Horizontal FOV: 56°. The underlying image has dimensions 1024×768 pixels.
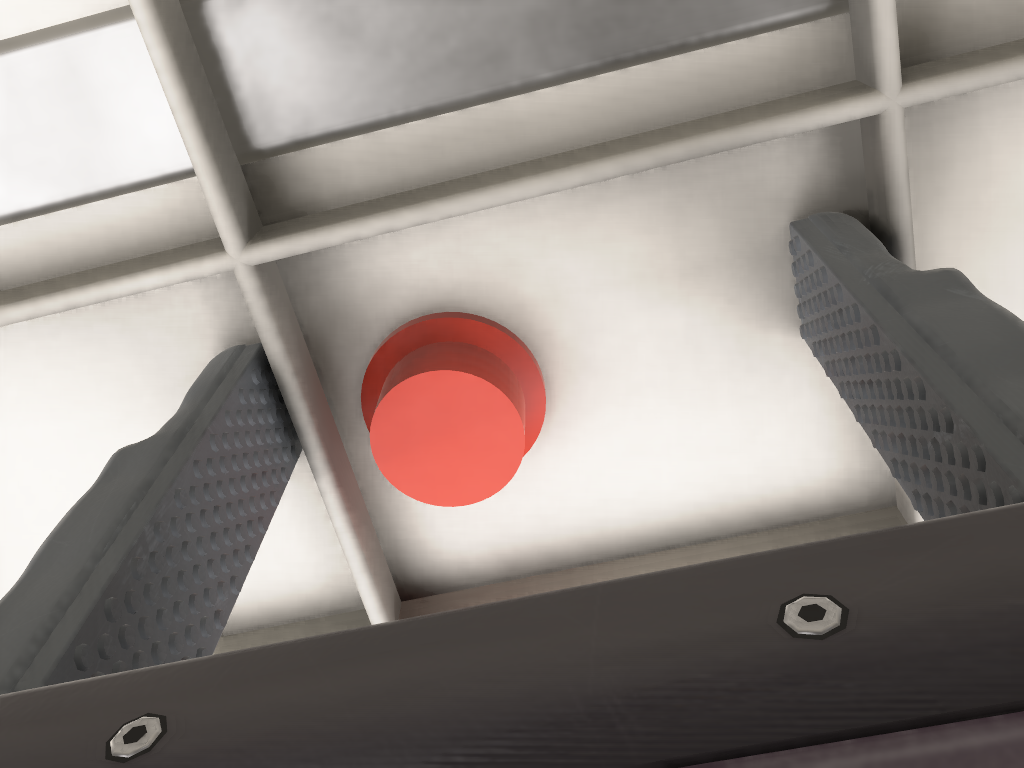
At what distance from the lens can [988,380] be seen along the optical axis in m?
0.108

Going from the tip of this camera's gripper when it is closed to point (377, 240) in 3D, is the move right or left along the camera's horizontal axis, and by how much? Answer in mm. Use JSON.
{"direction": "left", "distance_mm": 29}

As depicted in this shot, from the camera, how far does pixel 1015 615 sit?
0.205 ft

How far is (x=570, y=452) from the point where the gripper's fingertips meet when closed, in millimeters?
26

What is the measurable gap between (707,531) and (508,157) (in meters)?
0.089

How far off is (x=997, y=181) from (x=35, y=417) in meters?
0.188

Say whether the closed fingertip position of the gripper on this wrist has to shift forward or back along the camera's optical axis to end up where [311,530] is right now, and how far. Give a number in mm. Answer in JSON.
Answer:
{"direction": "forward", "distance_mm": 20}

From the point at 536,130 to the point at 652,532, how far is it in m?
0.087

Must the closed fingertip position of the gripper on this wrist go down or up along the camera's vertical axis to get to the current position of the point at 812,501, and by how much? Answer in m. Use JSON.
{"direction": "down", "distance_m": 0.033}

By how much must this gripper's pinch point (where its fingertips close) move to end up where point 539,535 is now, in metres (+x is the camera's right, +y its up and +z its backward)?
(0.002, -0.040, -0.019)

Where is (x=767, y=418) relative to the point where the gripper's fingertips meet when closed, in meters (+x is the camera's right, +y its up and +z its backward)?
(0.047, -0.015, -0.006)

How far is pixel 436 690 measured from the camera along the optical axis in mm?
69

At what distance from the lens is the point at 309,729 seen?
0.069 meters

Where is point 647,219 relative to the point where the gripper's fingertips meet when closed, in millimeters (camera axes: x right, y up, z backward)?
(21, 21, 10)

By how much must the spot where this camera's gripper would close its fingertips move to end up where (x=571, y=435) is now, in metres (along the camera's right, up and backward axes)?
(0.008, -0.019, -0.009)

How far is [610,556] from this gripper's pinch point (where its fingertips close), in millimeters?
53

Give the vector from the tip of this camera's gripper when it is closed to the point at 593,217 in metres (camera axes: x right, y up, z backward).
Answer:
(0.011, 0.022, 0.010)

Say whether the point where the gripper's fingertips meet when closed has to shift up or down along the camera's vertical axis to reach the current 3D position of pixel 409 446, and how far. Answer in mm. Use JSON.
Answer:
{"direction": "down", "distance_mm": 20}

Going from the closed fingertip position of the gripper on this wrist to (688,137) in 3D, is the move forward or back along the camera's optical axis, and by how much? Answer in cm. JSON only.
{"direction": "back", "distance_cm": 2.9}

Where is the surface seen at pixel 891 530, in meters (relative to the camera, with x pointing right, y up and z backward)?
(0.029, -0.011, -0.073)
